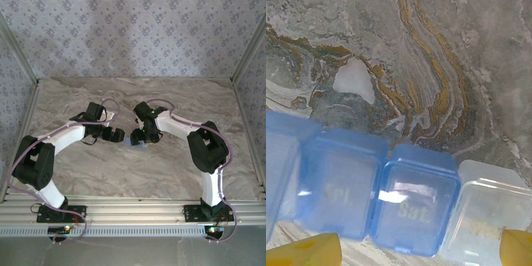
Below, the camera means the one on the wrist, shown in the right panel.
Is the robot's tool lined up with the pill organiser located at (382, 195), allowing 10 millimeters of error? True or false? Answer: False
